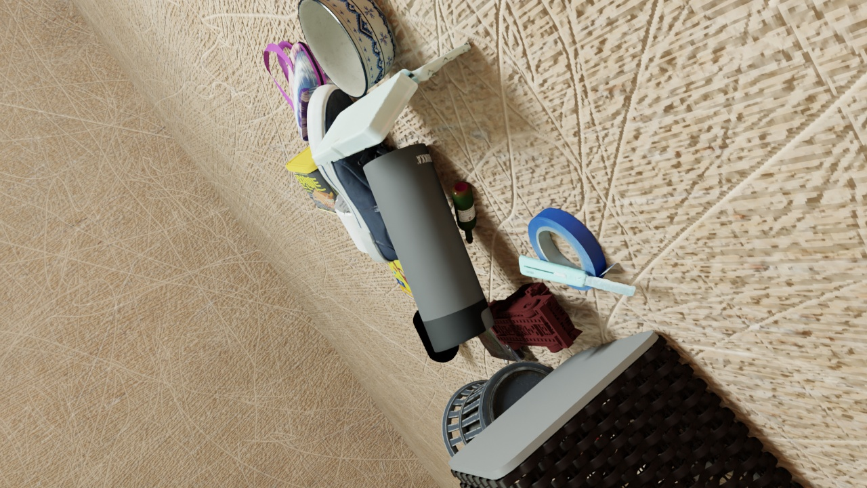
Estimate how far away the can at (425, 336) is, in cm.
115.5
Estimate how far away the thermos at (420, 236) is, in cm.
75.9
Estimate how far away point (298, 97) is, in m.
0.863
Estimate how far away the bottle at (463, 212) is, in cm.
77.3
